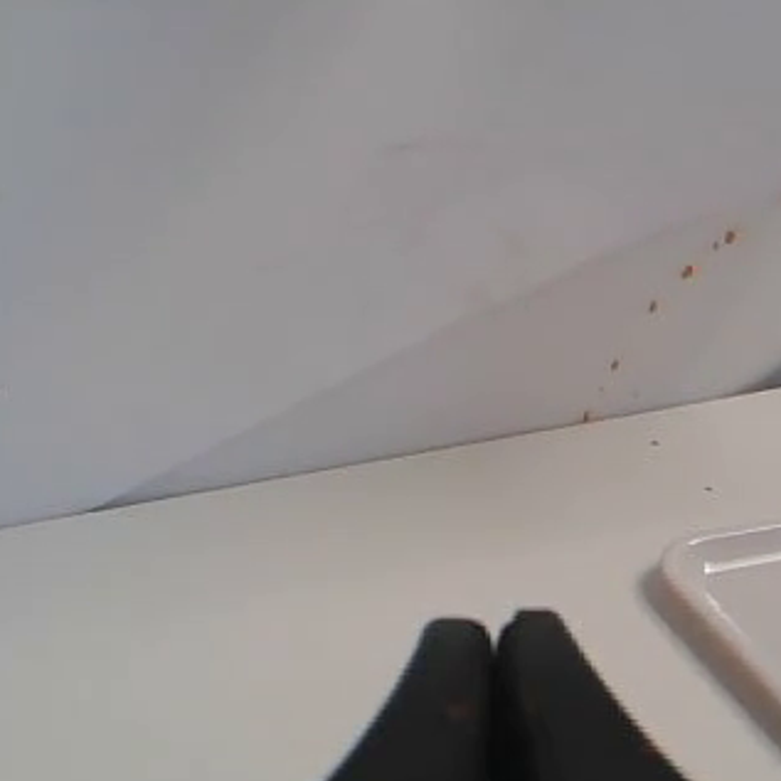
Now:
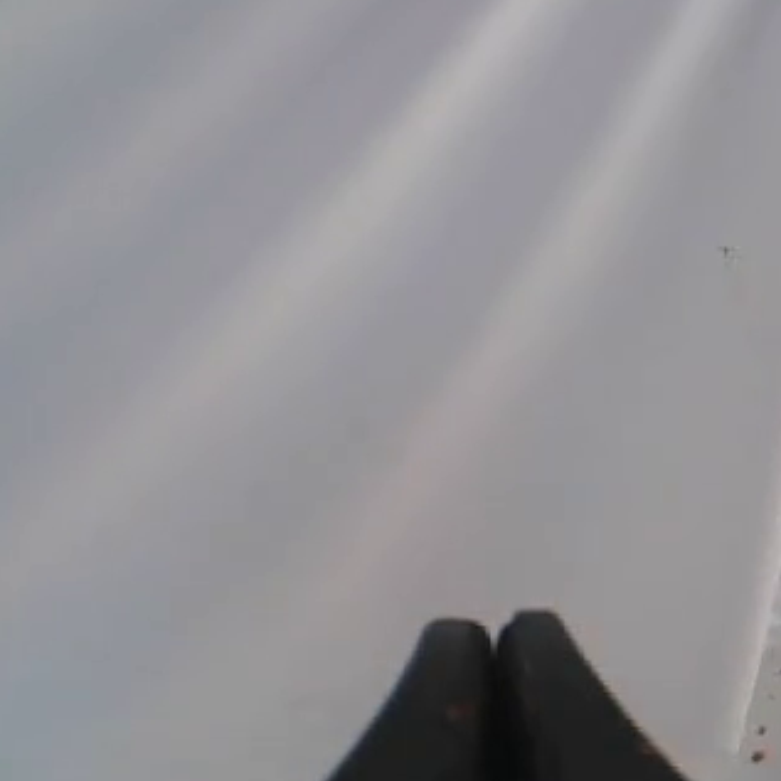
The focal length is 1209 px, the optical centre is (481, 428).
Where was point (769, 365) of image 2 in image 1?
out of view
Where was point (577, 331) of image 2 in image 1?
out of view
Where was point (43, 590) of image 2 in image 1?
[59, 46]
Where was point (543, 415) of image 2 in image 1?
out of view
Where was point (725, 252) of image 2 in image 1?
out of view
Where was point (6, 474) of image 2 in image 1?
out of view
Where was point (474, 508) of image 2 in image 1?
out of view
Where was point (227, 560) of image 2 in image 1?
out of view
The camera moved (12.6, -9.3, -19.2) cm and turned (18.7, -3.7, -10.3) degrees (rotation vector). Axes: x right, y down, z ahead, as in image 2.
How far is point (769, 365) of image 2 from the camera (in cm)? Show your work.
Same point in image 1: out of view, so can't triangulate
Depth by eye ≈ 74.8 cm
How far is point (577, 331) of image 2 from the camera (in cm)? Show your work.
Same point in image 1: out of view, so can't triangulate
Depth by eye ≈ 69.9 cm
